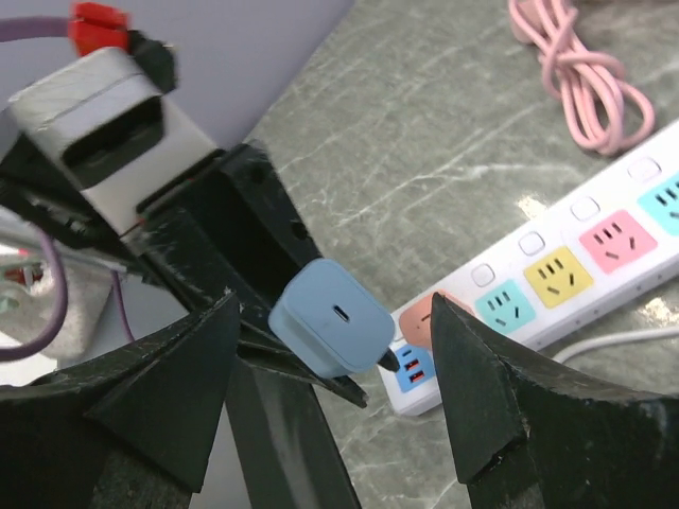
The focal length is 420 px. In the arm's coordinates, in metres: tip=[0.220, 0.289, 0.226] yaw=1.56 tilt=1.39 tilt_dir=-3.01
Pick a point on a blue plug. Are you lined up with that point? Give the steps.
Blue plug: pixel (326, 317)
Going straight down, the gripper lands at: (343, 308)
Error right in the image ~ -0.005 m
Error up in the image ~ -0.003 m
Image right, in the arm's axes = (cos(yaw), sin(yaw)) = (cos(1.56), sin(1.56)) = (0.011, 1.000)
Image up, in the arm's axes = (-sin(yaw), cos(yaw)) = (-1.000, 0.011)
Move = error right * image right + error up * image up = -0.005 * (0.011, 1.000) + (-0.003) * (-1.000, 0.011) = (0.003, -0.005) m
Goal = tip + move = (0.220, 0.289) + (0.003, -0.005) = (0.223, 0.284) m
Length of the move = sqrt(0.003**2 + (-0.005)**2) = 0.006 m
Lined up (within 0.02 m)? 0.006 < 0.02, so yes
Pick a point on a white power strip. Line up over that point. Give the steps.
White power strip: pixel (602, 246)
Going straight down, the gripper lands at: (343, 308)
Error right in the image ~ 0.070 m
Error up in the image ~ 0.076 m
Image right, in the arm's axes = (cos(yaw), sin(yaw)) = (cos(1.56), sin(1.56)) = (0.011, 1.000)
Image up, in the arm's axes = (-sin(yaw), cos(yaw)) = (-1.000, 0.011)
Move = error right * image right + error up * image up = 0.070 * (0.011, 1.000) + 0.076 * (-1.000, 0.011) = (-0.075, 0.071) m
Goal = tip + move = (0.220, 0.289) + (-0.075, 0.071) = (0.145, 0.360) m
Length of the move = sqrt((-0.075)**2 + 0.071**2) = 0.103 m
Lined up before moving (within 0.02 m)? 0.103 >= 0.02, so no
